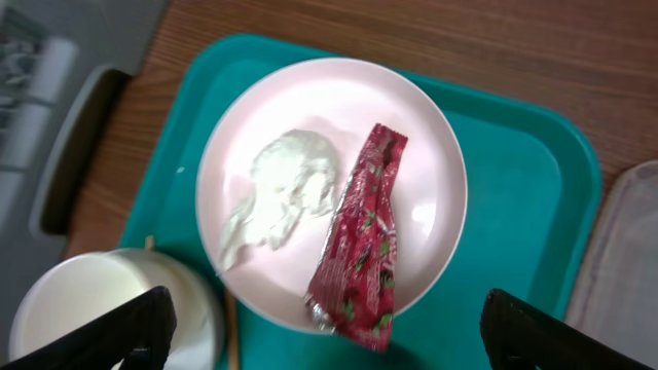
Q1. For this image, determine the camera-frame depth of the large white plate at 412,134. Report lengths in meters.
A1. About 0.223 m.

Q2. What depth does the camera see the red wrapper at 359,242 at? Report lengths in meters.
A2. 0.210 m from the camera.

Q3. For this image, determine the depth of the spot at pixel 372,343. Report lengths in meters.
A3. Approximately 0.188 m.

